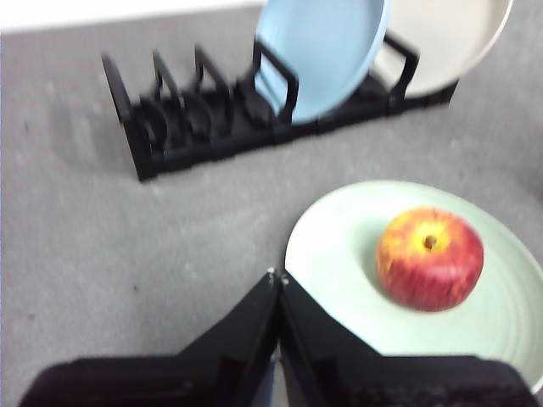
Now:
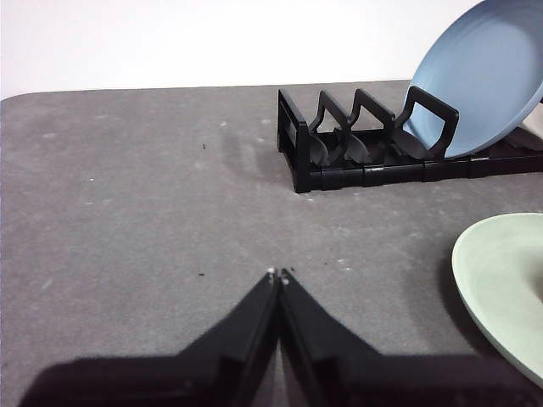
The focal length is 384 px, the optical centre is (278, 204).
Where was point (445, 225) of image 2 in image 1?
[291, 201]
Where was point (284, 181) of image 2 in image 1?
[126, 166]
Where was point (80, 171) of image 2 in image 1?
out of view
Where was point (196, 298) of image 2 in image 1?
[27, 349]
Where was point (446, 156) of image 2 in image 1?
[293, 121]
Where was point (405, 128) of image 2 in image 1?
[256, 80]
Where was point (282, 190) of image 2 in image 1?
[123, 181]
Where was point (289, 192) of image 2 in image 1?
[132, 182]
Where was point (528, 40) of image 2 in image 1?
out of view
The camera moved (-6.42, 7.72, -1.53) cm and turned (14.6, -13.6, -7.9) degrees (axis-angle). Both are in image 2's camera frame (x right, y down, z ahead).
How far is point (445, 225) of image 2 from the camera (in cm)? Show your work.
Match in image 1: (291, 201)
Lens distortion: small
Without the rotation = (291, 201) rotated by (-14.6, 13.6, 7.9) degrees = (380, 311)
Disparity in y = 311 - 225 = 86 px
Pixels from centre = 311 - 204 = 107 px
Depth = (focal length · move down - pixels from centre · move ahead) / disparity = (384 · 7.72 - 107 · (-1.53)) / 86 = (2964.48 - (-163.71)) / 86 = 3128.19 / 86 = 36.4 cm
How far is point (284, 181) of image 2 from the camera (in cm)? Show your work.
Match in image 1: (126, 166)
Lens distortion: small
Without the rotation = (126, 166) rotated by (-14.6, 13.6, 7.9) degrees = (224, 251)
Disparity in y = 251 - 181 = 70 px
Pixels from centre = 251 - 204 = 47 px
Depth = (focal length · move down - pixels from centre · move ahead) / disparity = (384 · 7.72 - 47 · (-1.53)) / 70 = (2964.48 - (-71.91)) / 70 = 3036.39 / 70 = 43.4 cm
